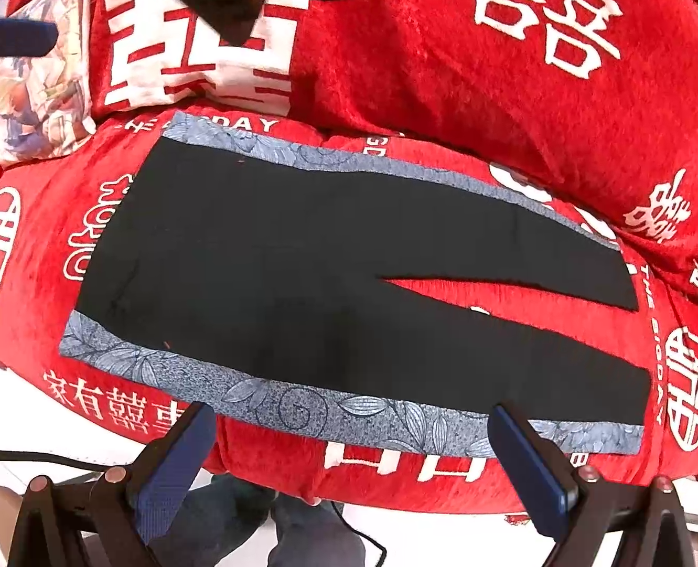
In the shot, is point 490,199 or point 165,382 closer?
point 165,382

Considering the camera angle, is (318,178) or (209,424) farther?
(318,178)

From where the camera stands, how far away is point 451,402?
0.320 metres

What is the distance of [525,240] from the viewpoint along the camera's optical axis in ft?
1.371

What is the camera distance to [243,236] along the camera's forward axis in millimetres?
363

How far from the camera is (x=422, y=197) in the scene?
0.422m

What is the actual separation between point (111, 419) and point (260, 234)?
0.319m

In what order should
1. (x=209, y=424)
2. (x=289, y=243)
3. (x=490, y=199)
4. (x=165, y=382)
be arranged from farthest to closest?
(x=490, y=199) > (x=289, y=243) > (x=165, y=382) > (x=209, y=424)

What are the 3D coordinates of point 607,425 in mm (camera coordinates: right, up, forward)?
(370, -191, 315)

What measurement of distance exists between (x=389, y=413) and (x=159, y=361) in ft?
0.808

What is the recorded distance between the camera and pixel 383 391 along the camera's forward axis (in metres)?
0.317

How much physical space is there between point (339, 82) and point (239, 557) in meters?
1.071

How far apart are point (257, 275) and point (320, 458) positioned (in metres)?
0.211

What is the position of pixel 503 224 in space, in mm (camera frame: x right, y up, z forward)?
(223, 89, 424)

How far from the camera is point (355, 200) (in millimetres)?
409

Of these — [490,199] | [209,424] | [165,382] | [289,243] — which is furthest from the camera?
[490,199]

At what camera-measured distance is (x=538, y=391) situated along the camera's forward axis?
33.3 centimetres

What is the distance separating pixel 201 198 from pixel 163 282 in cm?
12.1

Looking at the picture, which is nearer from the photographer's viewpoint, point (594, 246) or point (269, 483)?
point (269, 483)

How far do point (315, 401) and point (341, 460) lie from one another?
7.4 centimetres

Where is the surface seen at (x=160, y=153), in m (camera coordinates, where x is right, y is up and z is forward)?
(-0.262, 0.187, 0.369)

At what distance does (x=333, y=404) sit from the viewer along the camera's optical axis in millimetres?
309

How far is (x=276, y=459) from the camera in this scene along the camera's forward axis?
12.37 inches
